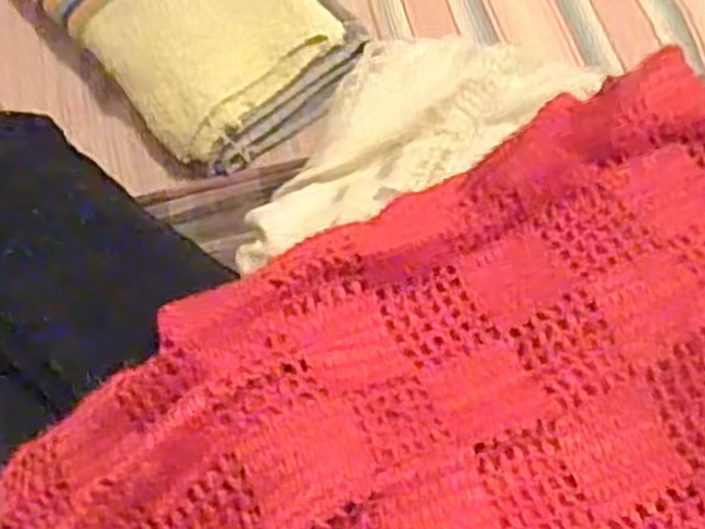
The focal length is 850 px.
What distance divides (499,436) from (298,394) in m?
0.11

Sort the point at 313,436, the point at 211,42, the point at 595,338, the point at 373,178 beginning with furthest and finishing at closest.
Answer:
the point at 211,42, the point at 373,178, the point at 595,338, the point at 313,436

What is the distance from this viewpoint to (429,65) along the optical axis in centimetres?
61.3

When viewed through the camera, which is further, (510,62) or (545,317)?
(510,62)

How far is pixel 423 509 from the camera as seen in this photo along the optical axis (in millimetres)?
405

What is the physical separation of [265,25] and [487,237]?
0.29 m

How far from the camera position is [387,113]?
576mm

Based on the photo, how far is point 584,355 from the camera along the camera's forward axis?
47.7cm

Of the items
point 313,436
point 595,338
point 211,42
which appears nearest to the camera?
point 313,436

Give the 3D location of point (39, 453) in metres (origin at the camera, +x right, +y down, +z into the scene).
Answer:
(-0.184, 0.112, 0.505)

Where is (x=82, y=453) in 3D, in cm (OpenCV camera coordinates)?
(-15.2, 10.7, 48.1)

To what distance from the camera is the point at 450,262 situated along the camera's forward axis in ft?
1.69

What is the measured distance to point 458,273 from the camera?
0.51 m

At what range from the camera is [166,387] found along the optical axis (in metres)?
0.45

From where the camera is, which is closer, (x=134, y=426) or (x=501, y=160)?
(x=134, y=426)

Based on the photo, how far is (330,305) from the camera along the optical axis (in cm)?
49.1

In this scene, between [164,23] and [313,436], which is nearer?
[313,436]

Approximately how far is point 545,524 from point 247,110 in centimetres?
39.7

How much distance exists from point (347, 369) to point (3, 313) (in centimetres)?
24.0

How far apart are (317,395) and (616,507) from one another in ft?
0.55

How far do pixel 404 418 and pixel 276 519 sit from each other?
85 mm

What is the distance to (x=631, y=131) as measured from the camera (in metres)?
0.53

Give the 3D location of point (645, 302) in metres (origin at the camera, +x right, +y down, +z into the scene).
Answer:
(0.169, 0.022, 0.486)
